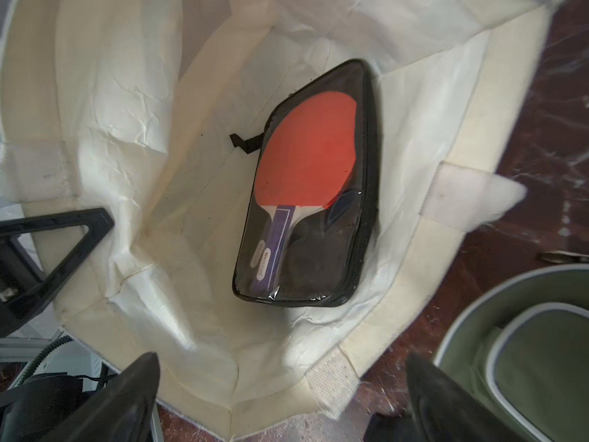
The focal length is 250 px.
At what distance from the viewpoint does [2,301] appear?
0.139m

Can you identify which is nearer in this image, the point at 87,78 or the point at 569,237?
the point at 87,78

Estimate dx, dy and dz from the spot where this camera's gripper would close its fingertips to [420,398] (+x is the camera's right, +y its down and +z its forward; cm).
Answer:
(4.8, 0.6, -0.7)

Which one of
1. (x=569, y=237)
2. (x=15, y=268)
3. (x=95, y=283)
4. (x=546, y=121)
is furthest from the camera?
(x=546, y=121)

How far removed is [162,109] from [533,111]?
32.3 centimetres

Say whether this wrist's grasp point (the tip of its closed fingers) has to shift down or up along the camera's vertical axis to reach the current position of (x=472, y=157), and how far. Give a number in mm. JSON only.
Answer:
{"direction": "up", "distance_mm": 89}

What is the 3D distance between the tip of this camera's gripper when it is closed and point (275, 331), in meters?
0.169

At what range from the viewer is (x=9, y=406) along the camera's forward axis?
0.237m

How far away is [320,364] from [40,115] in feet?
0.867

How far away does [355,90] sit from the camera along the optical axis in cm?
26.8

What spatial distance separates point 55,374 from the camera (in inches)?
10.46

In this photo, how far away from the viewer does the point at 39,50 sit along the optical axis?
149 mm

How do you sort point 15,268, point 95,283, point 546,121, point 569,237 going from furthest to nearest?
point 546,121 > point 569,237 > point 95,283 > point 15,268

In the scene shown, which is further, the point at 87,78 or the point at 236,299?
the point at 236,299

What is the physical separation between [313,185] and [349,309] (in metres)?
0.118

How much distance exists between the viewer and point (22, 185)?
5.99 inches

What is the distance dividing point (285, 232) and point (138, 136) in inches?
6.03

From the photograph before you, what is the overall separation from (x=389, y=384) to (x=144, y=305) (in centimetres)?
21.1

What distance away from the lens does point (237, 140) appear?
0.351 meters

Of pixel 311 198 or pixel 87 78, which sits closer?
pixel 87 78

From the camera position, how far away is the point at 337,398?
0.190 metres

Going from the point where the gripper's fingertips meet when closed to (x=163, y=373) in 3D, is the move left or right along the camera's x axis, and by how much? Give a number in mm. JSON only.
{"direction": "left", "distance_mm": 96}

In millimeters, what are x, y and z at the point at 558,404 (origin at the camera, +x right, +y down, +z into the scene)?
(156, 101, 157)

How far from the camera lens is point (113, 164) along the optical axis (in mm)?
171

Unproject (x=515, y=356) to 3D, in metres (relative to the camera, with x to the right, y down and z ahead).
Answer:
(0.145, 0.083, 0.171)

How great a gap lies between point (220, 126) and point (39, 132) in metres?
0.197

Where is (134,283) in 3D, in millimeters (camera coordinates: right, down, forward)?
(-124, 45, 184)
